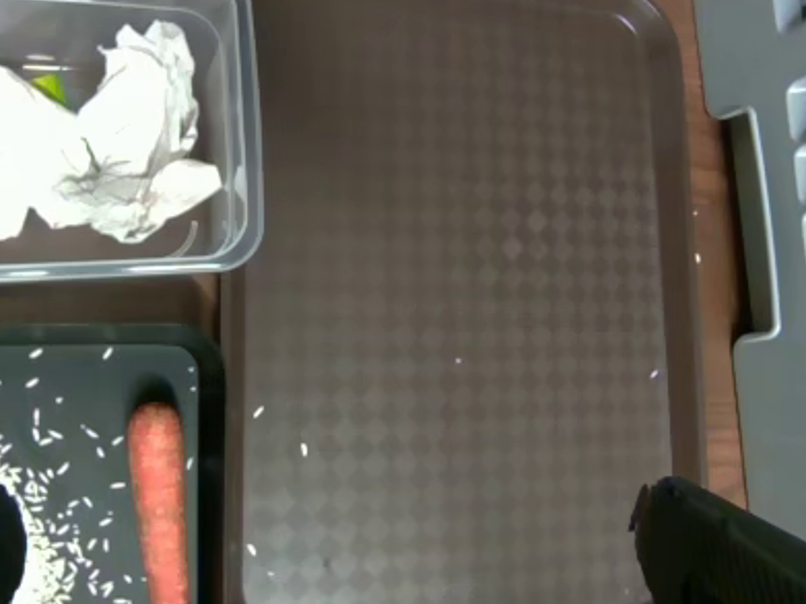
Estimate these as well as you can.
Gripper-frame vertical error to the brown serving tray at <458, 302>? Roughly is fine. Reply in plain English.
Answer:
You'd move 12cm down.
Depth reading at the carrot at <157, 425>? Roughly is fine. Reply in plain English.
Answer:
Roughly 32cm.
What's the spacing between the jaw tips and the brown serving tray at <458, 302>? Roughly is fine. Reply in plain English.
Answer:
About 32cm.
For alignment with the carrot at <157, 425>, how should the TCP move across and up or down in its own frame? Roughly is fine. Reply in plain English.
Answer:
Shift 8cm left and 13cm down.
